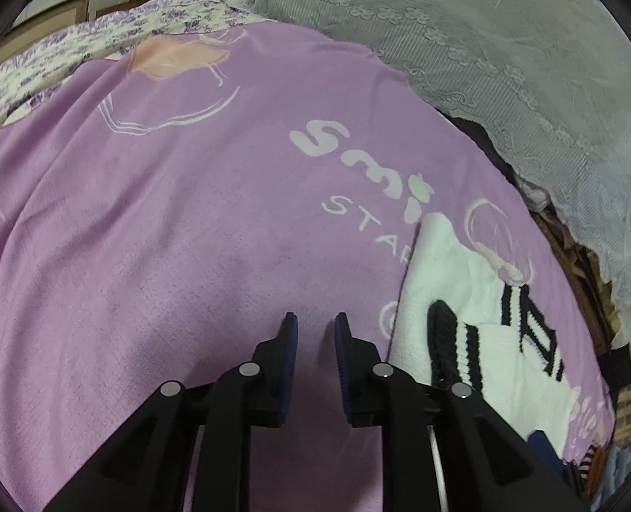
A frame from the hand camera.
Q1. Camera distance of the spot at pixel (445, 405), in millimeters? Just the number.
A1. 61

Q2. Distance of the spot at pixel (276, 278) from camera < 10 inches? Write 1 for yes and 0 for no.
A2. 1

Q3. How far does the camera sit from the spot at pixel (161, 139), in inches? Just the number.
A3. 5.7

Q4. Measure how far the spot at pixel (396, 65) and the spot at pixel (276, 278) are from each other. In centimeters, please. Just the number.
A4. 54.5

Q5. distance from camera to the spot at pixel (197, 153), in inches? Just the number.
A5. 6.0

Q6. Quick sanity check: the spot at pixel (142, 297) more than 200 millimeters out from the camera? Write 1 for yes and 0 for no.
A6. 0

